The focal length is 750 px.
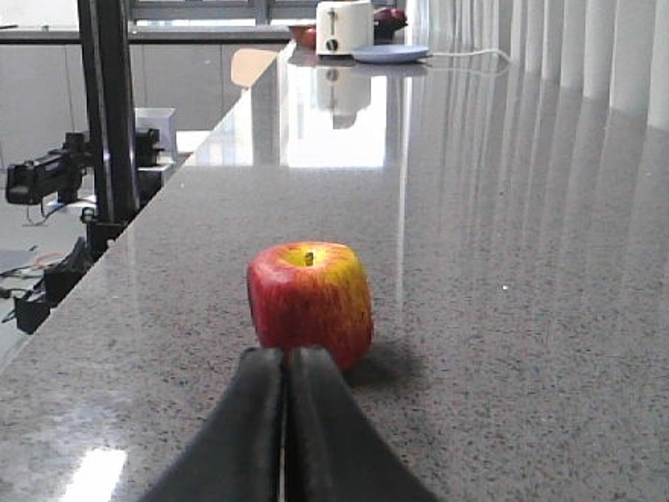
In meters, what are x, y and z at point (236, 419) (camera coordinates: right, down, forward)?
(-0.013, 0.022, 0.098)

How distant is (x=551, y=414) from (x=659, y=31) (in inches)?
36.65

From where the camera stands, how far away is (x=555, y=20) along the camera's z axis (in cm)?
172.2

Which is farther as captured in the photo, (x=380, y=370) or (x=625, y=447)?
(x=380, y=370)

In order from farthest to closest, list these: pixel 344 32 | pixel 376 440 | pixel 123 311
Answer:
pixel 344 32 > pixel 123 311 > pixel 376 440

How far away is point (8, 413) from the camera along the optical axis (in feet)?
1.208

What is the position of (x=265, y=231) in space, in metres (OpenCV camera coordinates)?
(-0.060, -0.017, 0.658)

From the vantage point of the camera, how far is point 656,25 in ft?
3.756

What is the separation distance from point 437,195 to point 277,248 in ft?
1.258

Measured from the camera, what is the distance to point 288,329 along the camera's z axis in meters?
0.390

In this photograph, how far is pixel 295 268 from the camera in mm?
389

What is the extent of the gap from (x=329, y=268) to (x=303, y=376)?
0.910ft

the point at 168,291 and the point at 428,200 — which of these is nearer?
the point at 168,291

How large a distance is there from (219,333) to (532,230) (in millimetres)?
323

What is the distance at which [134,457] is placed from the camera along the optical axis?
0.335 meters

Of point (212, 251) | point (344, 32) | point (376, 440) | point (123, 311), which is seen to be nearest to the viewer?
point (376, 440)

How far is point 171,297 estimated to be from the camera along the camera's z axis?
51.2 cm

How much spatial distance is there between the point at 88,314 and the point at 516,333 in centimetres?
26.8

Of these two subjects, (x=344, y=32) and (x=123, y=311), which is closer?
(x=123, y=311)

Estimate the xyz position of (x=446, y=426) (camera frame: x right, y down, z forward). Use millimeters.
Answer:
(53, 83, 367)

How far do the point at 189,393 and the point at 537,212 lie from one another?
1.411ft

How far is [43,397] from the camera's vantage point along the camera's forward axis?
1.255ft

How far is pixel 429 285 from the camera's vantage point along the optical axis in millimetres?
539
